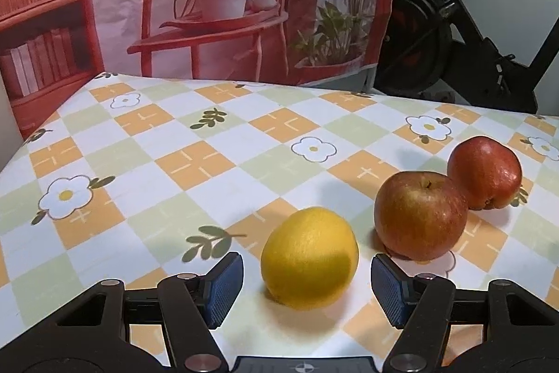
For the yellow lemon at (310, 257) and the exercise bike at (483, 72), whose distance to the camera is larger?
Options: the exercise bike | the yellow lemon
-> the exercise bike
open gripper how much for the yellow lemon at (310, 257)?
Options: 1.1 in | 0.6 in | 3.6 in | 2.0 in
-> 2.0 in
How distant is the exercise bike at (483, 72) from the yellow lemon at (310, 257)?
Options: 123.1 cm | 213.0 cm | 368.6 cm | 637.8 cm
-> 123.1 cm
